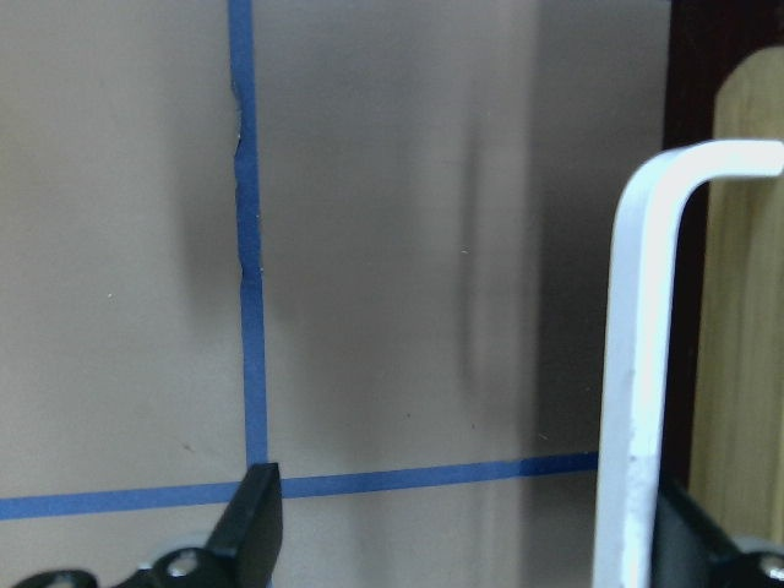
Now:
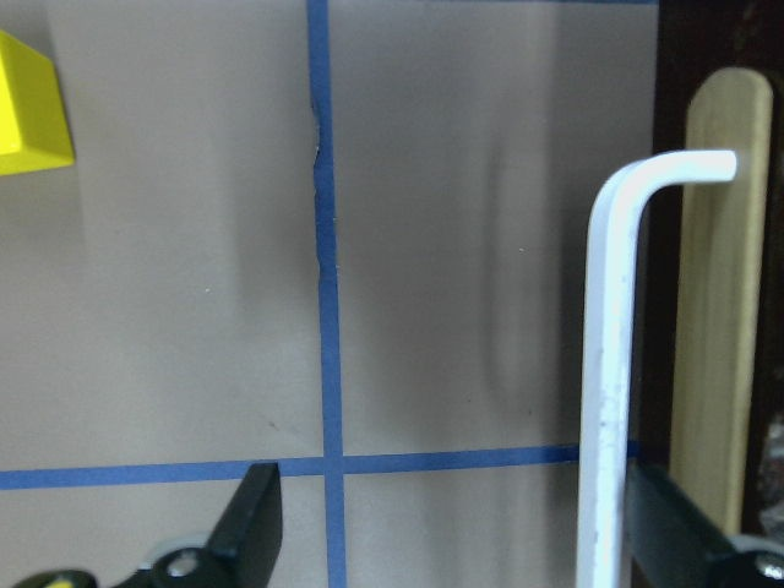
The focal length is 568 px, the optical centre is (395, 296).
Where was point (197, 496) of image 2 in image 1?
[99, 530]
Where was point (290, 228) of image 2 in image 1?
[208, 225]
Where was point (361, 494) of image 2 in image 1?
[290, 521]
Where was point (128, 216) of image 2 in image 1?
[13, 209]
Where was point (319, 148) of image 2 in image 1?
[240, 136]
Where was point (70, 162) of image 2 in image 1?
out of view
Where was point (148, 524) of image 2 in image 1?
[41, 564]
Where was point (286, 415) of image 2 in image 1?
[203, 436]
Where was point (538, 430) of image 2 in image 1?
[481, 445]
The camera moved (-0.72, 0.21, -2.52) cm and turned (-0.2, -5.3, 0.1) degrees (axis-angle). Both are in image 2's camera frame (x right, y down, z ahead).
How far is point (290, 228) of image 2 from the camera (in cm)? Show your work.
In image 1: (208, 225)
Lens distortion: small
Corrected for the turn = (208, 225) rotated by (0.2, 5.3, -0.1) degrees = (264, 225)
Parallax in x = 264 - 290 = -26 px
Pixels from centre = 264 - 395 = -131 px
Depth = (focal length * move right - pixels from centre * move ahead) / parallax = (568 * (-0.72) - (-131) * (-2.52)) / (-26) = (-408.96 - 330.12) / (-26) = -739.08 / (-26) = 28.4 cm
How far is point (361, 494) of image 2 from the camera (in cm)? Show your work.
In image 1: (290, 521)
Lens distortion: small
Corrected for the turn = (290, 521) rotated by (0.2, 5.3, -0.1) degrees = (344, 516)
Parallax in y = 516 - 494 = 22 px
Pixels from centre = 516 - 296 = 220 px
Depth = (focal length * move down - pixels from centre * move ahead) / parallax = (568 * 0.21 - 220 * (-2.52)) / 22 = (119.28 - (-554.4)) / 22 = 673.68 / 22 = 30.6 cm
